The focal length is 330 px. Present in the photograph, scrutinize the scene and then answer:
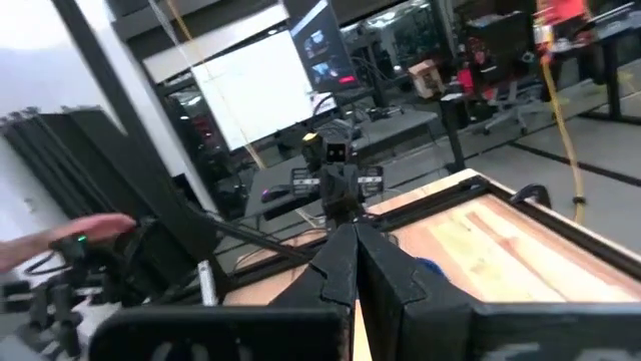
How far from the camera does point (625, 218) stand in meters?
1.73

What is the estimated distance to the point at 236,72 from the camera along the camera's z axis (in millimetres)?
3114

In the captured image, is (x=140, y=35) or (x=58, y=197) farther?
(x=140, y=35)

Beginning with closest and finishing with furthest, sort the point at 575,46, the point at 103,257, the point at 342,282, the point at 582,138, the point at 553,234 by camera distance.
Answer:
the point at 342,282 → the point at 553,234 → the point at 103,257 → the point at 575,46 → the point at 582,138

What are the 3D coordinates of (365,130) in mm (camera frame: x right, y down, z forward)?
(153, -202, 1316)

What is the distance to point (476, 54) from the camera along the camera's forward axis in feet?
7.03

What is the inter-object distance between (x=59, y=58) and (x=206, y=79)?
1254 millimetres

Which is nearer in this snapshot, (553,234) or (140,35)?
(553,234)

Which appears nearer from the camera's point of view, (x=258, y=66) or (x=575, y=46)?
(x=575, y=46)

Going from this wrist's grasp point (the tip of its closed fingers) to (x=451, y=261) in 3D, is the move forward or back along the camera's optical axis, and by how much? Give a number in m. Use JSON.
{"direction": "forward", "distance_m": 0.530}

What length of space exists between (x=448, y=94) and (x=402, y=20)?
1.37 metres

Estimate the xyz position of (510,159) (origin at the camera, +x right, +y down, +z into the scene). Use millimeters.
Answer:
(1645, -186, 2895)

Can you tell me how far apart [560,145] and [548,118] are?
2.365 ft

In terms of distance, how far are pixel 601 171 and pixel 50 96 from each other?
431.5 centimetres

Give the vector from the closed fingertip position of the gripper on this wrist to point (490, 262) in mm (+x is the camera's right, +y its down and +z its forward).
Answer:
(291, 133, 487)

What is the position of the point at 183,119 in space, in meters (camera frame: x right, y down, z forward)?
(-1.585, -0.670, 3.549)

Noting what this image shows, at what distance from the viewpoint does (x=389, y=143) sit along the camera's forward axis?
1.18 metres

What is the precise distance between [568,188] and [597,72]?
5.934 feet

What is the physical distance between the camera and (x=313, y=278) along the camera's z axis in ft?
0.22

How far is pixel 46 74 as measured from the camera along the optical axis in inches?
107.25

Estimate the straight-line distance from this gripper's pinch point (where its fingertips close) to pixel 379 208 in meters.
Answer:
0.86

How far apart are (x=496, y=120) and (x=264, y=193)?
331.0 cm

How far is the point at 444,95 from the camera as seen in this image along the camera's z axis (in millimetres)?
2463

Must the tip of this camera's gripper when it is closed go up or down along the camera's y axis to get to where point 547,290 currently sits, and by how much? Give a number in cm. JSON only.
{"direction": "down", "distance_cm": 15.2}

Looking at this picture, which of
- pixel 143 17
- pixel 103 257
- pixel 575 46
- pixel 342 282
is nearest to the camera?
pixel 342 282

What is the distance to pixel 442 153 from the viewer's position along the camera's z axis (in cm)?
350.6

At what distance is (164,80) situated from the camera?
3.44m
